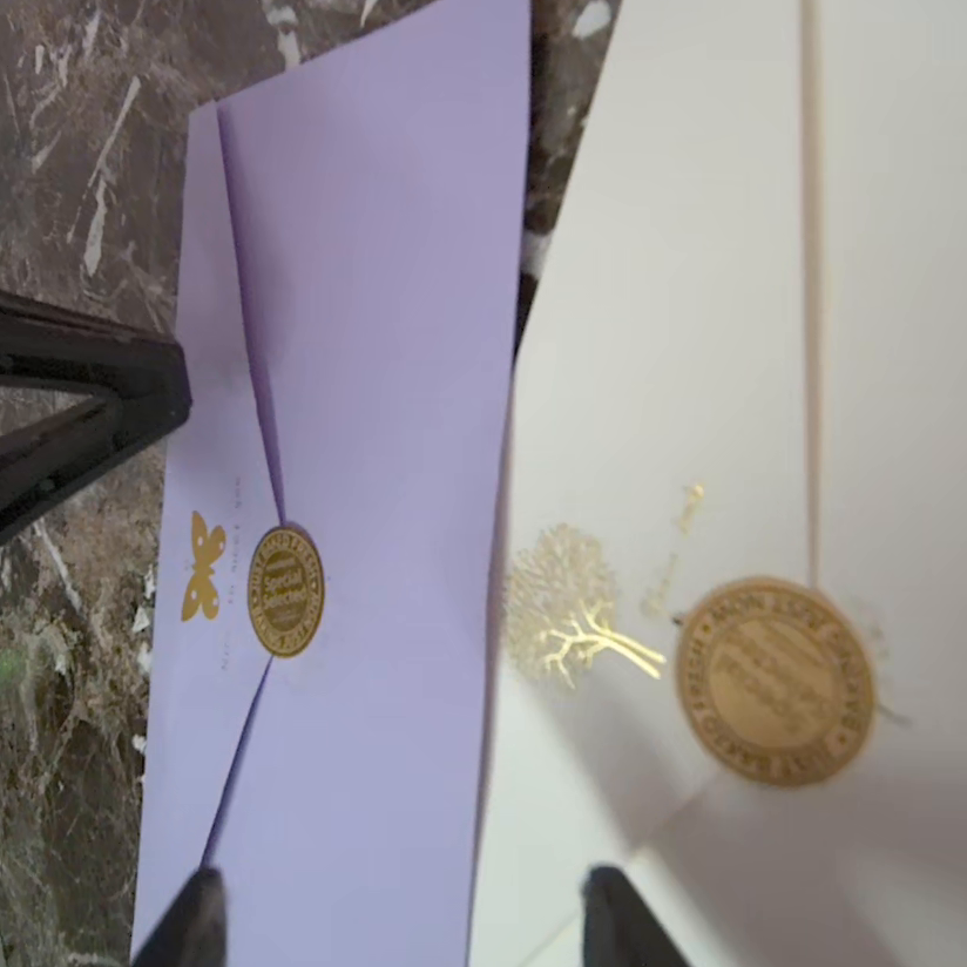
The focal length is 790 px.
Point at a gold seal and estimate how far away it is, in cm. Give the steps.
Location: (777, 681)
Opposite edges: (686, 716), (864, 649)
Apparent span = sqrt((864 - 686)^2 + (716 - 649)^2) = 190 px
True span ≈ 2.4 cm
Depth = focal length * true span / apparent span = 790 * 2.4 / 190 = 10.0 cm
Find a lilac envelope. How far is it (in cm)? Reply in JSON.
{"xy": [354, 167], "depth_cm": 16.2}
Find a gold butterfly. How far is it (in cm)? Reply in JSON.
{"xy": [207, 534], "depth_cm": 19.3}
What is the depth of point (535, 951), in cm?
12.7
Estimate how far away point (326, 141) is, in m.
0.169
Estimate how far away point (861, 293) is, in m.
0.100
